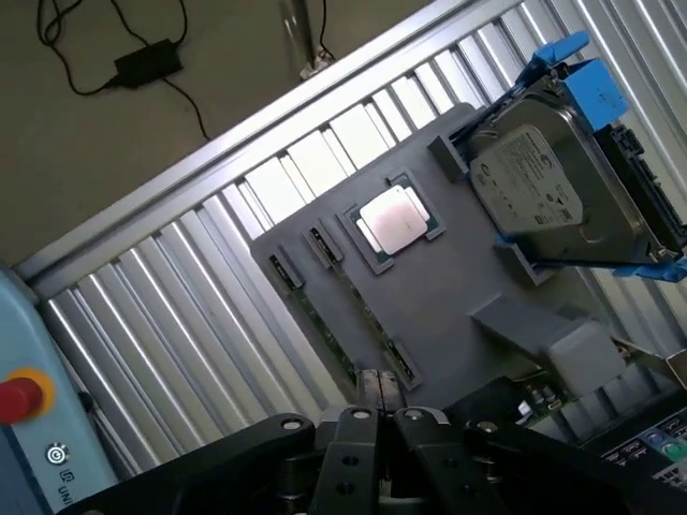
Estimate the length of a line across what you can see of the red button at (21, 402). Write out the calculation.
Actual span: about 2.9 cm
Edge pixels: (21, 378), (21, 421)
Apparent span = 421 - 378 = 43 px
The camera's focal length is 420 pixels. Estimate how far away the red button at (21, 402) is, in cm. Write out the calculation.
Depth = focal length * actual span / apparent span = 420 * 2.9 / 43 = 28.3 cm
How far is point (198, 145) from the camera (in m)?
1.174
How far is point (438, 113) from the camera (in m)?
0.336
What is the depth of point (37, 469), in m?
0.304
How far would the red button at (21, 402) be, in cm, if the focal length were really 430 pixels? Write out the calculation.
Depth = focal length * actual span / apparent span = 430 * 2.9 / 43 = 29.0 cm
